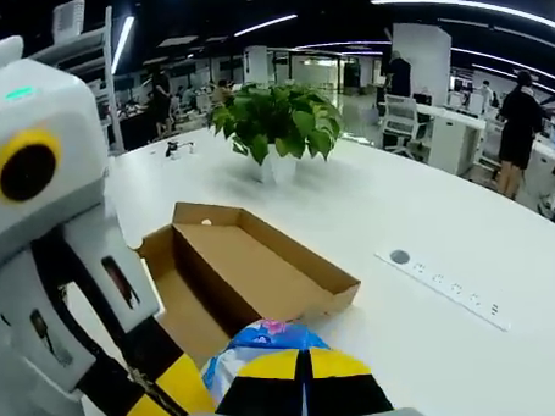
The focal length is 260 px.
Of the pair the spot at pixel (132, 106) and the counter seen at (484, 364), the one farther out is the spot at pixel (132, 106).
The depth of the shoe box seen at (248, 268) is 14 in.
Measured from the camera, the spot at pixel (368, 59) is 199 in away.
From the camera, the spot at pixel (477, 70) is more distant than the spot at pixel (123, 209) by 117 in.
